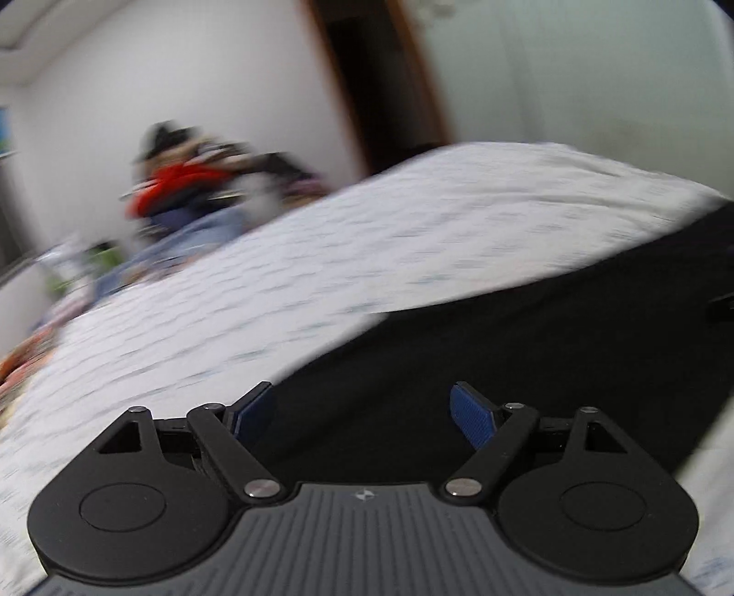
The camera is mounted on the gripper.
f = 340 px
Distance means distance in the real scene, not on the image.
As the crow flies, pixel (412, 100) to pixel (359, 386) is 4.13 metres.
distance from pixel (293, 57) to pixel (425, 204) is roughly 2.53 metres
Looking at pixel (412, 100) and pixel (638, 405), what sits nearer the lens is pixel (638, 405).
Pixel (289, 35) appears at a camera distance of 2.07 metres.
The estimated depth of pixel (425, 204) from the camera is 0.53 metres.
The depth of pixel (359, 386) is 0.24 metres.
Pixel (137, 288) appears at a camera distance of 0.78 metres.
The depth of pixel (293, 57) is 2.17 metres.
